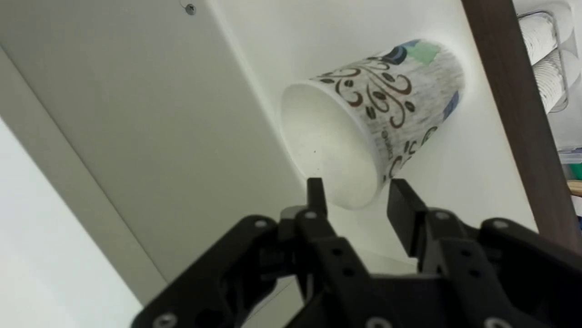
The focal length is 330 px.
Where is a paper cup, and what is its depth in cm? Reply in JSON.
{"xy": [364, 112], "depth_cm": 16.9}
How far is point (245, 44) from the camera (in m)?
0.424
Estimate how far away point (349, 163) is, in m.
0.186
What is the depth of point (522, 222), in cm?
26.0
